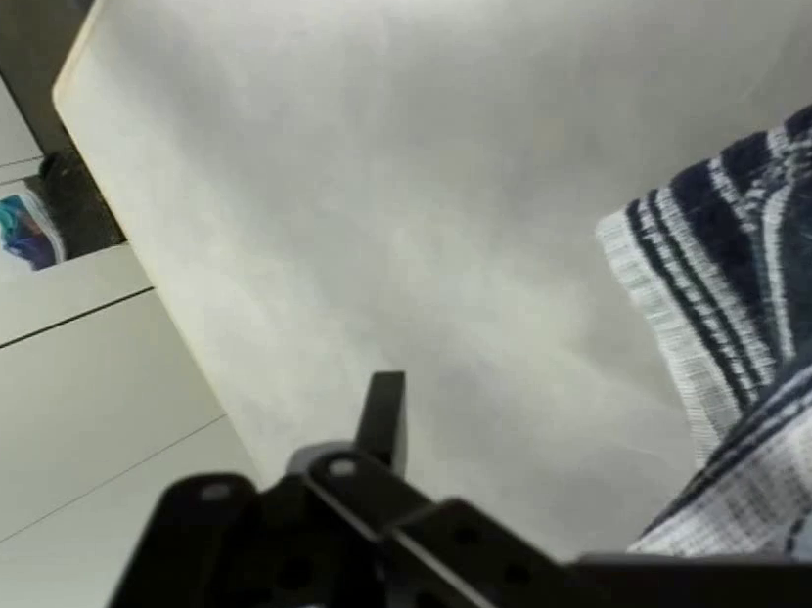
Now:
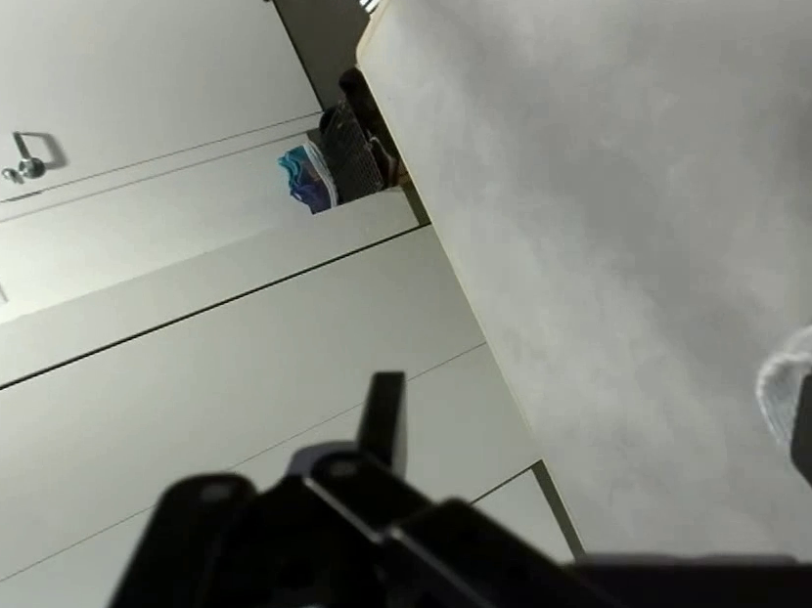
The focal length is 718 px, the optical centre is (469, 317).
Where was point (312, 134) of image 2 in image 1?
[31, 181]
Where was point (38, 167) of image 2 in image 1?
out of view
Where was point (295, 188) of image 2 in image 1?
[11, 242]
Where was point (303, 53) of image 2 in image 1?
[17, 90]
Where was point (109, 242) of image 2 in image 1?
out of view
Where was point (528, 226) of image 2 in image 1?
[259, 290]
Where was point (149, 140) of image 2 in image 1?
out of view
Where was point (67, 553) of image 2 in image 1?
out of view
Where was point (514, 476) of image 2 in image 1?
hidden
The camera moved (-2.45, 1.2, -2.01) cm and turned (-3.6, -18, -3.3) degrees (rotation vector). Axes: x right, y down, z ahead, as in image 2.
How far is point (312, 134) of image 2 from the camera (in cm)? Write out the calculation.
In image 1: (31, 181)
Lens distortion: small
With the camera's turn undone = (31, 181) rotated by (3.6, 18, 3.3) degrees = (303, 137)
Shift in x = 303 - 312 = -9 px, too small to triangulate
Depth: about 258.6 cm
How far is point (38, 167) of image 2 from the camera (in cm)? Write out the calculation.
In image 1: out of view, so can't triangulate
Depth: about 215.9 cm
